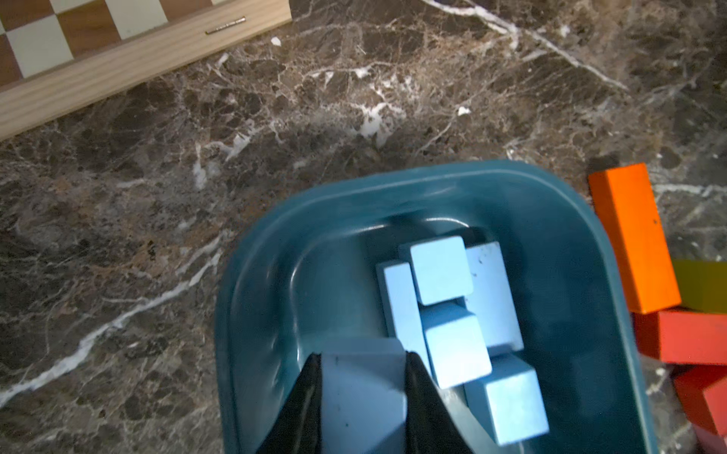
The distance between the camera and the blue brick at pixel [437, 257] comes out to 14 cm.
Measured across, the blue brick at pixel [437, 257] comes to 3 cm.
